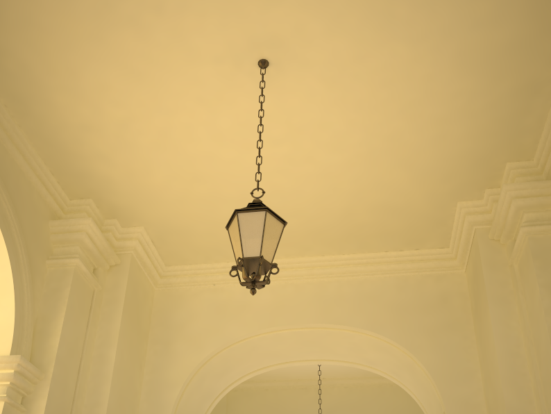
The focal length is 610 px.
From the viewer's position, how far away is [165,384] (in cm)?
800

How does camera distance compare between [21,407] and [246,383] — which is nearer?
[21,407]

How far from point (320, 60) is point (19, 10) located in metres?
2.75

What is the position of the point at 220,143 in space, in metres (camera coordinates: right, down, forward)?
(-0.61, -0.69, 6.96)

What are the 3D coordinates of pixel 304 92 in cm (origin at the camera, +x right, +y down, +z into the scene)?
(29, -112, 639)

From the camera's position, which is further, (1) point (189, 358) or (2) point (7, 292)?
(1) point (189, 358)

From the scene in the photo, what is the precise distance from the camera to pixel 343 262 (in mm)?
8623

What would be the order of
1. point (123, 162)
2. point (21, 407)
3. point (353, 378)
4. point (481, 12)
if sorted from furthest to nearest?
point (353, 378) → point (123, 162) → point (21, 407) → point (481, 12)

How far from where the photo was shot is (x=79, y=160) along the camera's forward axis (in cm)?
721

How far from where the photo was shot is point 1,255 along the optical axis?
20.8 feet

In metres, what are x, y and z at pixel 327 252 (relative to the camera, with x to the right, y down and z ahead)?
(0.73, 0.64, 8.60)

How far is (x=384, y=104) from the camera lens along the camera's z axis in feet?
21.3

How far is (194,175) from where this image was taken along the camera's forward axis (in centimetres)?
738

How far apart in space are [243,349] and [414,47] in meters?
4.71

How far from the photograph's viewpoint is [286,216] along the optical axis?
797 cm

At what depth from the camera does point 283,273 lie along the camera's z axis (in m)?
8.70

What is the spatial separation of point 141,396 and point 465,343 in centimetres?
437

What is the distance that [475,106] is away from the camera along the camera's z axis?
6495mm

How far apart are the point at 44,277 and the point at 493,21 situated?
544cm

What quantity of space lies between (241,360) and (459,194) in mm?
3843

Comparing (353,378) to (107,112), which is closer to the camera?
(107,112)

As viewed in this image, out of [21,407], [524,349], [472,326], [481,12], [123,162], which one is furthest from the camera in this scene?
[472,326]

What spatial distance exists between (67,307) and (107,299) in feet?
2.99
